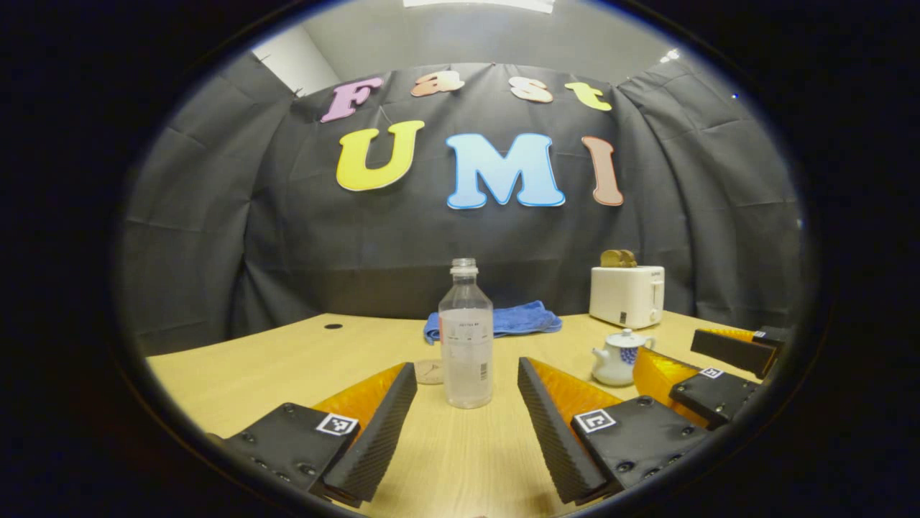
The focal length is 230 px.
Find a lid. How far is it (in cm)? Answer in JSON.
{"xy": [624, 339], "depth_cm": 25.2}
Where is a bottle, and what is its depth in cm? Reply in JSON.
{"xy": [464, 308], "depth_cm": 23.7}
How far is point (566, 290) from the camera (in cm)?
66.5
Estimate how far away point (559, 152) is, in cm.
66.7
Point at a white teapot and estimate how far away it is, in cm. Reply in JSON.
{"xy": [612, 371], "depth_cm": 23.2}
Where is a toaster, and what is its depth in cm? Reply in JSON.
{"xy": [627, 288], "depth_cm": 45.2}
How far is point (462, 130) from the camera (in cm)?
69.7
